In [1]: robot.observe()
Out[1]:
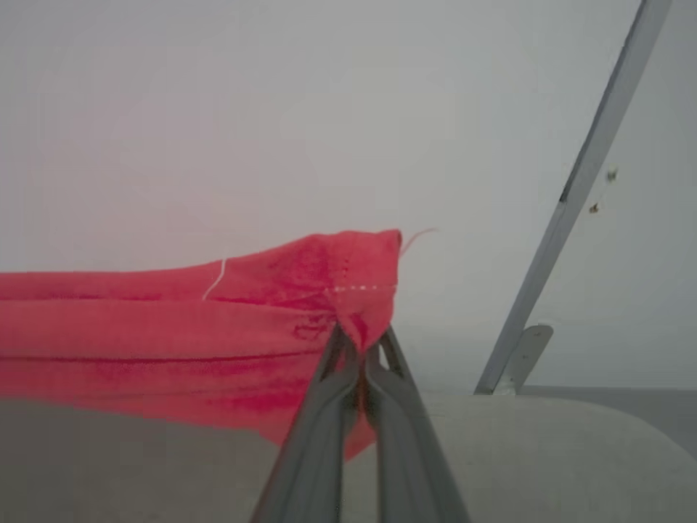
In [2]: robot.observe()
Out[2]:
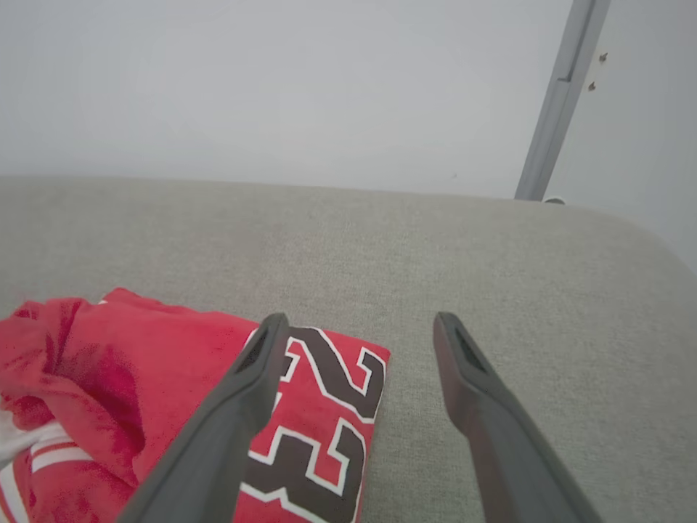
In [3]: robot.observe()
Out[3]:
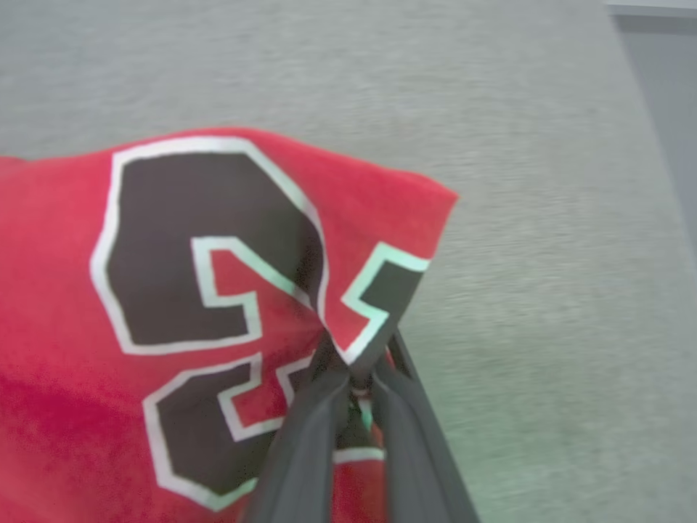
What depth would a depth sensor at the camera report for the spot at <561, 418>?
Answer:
~14.1 centimetres.
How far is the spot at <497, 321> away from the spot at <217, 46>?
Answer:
~18.7 centimetres.
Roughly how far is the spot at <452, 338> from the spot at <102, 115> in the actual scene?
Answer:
~18.5 centimetres.
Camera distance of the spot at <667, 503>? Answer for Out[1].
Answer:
~25.9 centimetres.
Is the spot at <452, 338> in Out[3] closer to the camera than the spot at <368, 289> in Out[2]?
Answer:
Yes.
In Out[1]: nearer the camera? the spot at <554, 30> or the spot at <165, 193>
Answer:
The spot at <554, 30>.
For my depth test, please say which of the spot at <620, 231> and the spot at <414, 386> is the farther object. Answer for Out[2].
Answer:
The spot at <620, 231>.
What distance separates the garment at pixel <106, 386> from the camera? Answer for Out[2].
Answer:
~16.8 centimetres.
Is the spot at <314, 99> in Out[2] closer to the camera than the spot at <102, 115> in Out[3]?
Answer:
No.
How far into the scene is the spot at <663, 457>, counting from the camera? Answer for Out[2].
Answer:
~18.6 centimetres.
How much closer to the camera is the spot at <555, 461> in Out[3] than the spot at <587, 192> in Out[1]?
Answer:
19.4 centimetres.
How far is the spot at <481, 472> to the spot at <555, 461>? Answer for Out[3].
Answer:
~3.1 centimetres.
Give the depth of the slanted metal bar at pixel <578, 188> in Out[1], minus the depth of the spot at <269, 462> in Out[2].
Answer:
18.3 centimetres.
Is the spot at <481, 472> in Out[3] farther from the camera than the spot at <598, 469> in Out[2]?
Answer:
No.
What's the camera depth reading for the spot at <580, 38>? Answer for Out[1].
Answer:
~25.3 centimetres.
